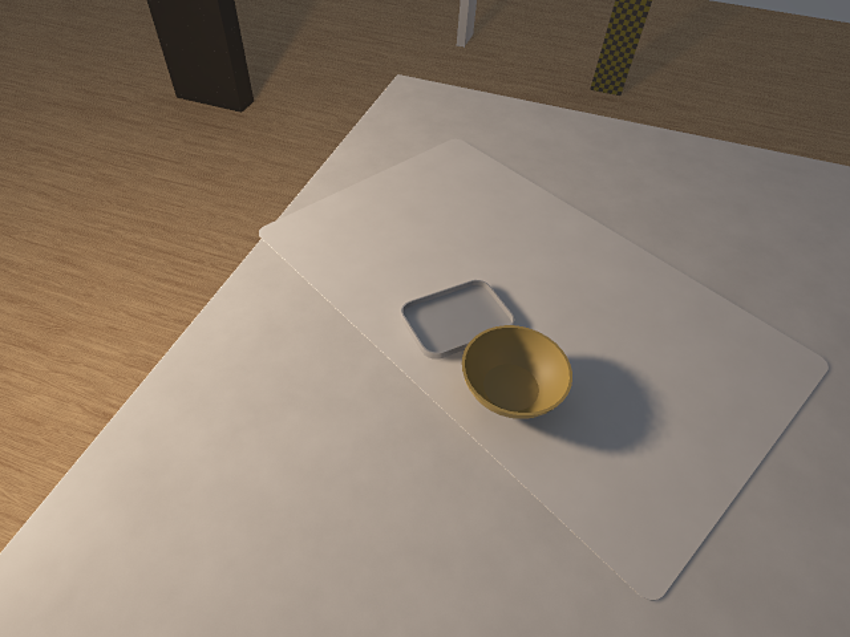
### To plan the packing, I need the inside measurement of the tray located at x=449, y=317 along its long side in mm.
112 millimeters.

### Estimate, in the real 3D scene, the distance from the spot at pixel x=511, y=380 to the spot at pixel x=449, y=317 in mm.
106 millimeters.

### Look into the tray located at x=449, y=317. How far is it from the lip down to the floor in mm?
8 millimeters.

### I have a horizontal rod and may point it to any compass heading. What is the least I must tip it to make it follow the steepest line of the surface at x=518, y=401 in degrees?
1°.

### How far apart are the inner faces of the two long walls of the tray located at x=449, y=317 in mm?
79 millimeters.

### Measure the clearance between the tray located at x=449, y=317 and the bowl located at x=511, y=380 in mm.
20 millimeters.

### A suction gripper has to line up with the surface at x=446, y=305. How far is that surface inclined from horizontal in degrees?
0°.

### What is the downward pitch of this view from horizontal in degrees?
49°.

